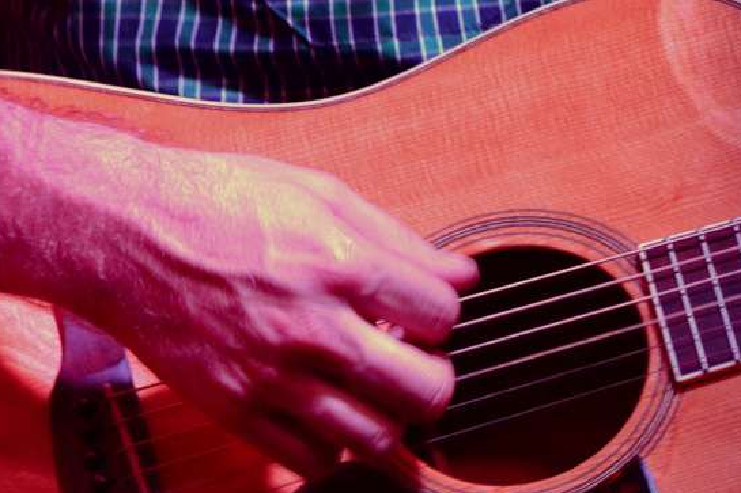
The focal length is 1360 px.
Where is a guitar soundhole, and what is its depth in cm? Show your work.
Pixel: (536, 368)
Edge pixels: (473, 481), (596, 266)
Size in the image = √((596 − 473)² + (481 − 266)²) = 248 px
Real size ≈ 10.4 cm
Distance from the camera = focal length × real size / size in the image = 1360 × 10.4 / 248 = 57.0 cm
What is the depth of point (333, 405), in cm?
49.7
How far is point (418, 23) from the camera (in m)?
0.626
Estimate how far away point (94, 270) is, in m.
0.507
